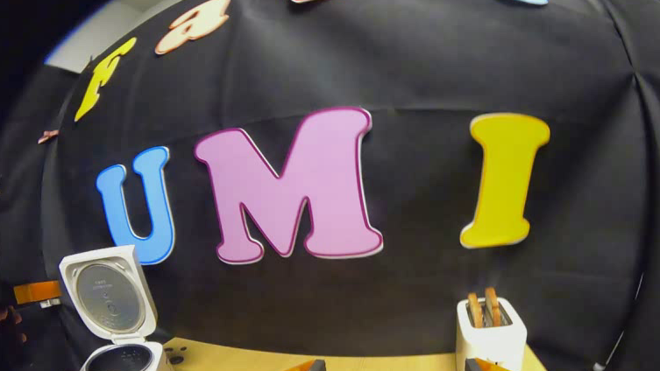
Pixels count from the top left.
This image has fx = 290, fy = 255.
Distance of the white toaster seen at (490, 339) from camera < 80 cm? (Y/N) Y
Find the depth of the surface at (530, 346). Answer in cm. roughly 43.5 cm
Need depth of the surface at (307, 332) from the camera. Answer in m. roughly 0.596 m
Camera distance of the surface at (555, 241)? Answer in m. roughly 0.433 m
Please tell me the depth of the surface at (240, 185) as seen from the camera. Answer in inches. roughly 21.1 in
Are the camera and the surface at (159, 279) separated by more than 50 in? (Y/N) N
